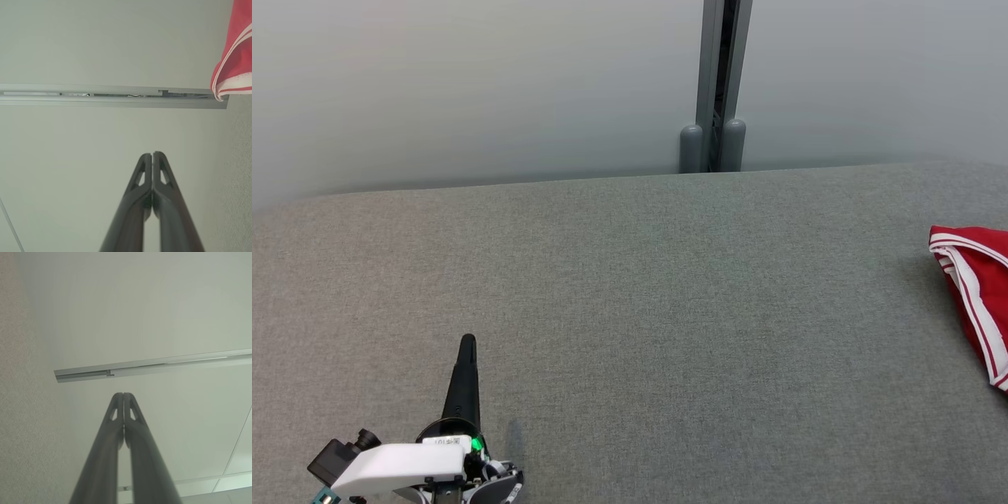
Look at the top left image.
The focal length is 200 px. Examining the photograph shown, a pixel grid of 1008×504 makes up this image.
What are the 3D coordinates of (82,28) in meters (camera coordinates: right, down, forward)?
(-0.135, -0.306, 0.680)

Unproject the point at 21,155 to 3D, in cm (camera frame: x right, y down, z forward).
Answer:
(-41.9, 12.0, 86.9)

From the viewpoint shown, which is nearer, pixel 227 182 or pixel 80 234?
pixel 227 182

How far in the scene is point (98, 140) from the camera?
81.9 centimetres

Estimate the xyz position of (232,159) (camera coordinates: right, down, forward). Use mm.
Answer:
(179, 56, 322)

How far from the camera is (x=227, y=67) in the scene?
0.22 meters

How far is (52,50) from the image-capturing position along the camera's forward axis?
2.350 ft

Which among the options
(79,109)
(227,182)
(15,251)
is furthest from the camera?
(15,251)

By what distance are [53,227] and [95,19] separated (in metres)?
0.92

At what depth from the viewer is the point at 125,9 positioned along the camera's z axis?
0.64 m

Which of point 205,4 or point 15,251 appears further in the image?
point 15,251

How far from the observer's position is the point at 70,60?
2.372 ft

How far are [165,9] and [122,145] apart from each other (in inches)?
19.14

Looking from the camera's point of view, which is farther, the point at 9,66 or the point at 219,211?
the point at 9,66

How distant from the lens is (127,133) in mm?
792

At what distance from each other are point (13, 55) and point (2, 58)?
0.04 metres

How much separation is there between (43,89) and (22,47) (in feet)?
0.47

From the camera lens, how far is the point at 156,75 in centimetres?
70.0

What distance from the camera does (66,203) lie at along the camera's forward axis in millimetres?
939

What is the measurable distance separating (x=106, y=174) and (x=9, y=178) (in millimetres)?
417

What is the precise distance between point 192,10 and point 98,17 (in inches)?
11.27

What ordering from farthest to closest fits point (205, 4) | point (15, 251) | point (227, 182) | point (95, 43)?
point (15, 251) → point (95, 43) → point (205, 4) → point (227, 182)

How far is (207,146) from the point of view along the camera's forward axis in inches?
29.53
